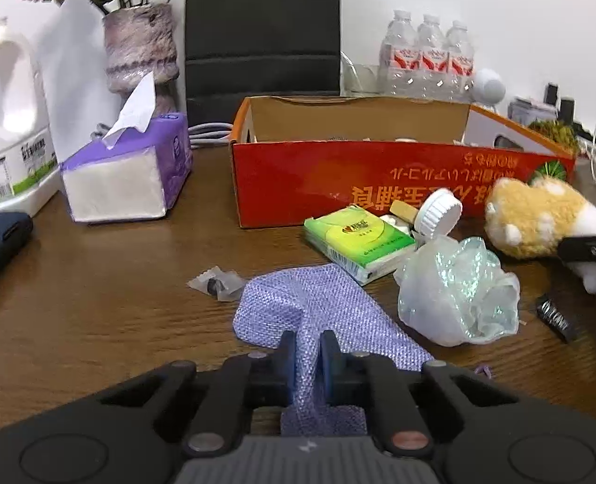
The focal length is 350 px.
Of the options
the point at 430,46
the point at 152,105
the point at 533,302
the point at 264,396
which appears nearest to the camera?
the point at 264,396

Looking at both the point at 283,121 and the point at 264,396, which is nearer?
the point at 264,396

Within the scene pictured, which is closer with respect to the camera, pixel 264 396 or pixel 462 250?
pixel 264 396

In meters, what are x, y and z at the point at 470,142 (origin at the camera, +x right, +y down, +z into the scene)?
(0.258, -0.152, 0.464)

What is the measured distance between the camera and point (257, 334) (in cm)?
17.1

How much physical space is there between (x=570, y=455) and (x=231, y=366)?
8.6 centimetres

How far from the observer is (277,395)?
8.8 centimetres

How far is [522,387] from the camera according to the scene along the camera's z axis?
0.143 meters

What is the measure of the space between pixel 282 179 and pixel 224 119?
349mm

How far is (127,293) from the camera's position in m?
0.215

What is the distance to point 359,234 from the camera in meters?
0.234

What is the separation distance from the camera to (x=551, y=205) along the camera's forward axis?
21.1 centimetres

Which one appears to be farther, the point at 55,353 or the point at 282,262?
the point at 282,262

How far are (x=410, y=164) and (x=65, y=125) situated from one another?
0.738 meters

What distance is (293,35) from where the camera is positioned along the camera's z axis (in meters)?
0.497

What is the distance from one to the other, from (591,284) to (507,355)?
0.348 feet

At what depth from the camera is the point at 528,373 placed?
5.90 inches

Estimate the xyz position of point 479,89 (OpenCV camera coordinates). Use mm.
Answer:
(377, -324, 611)

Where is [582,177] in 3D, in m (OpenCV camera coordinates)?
(0.473, -0.114, 0.434)

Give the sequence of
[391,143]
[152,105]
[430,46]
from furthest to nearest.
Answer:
1. [430,46]
2. [152,105]
3. [391,143]

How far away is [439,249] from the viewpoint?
0.517 ft

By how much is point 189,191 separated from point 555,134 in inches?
22.47

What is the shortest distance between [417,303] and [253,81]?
0.492 m
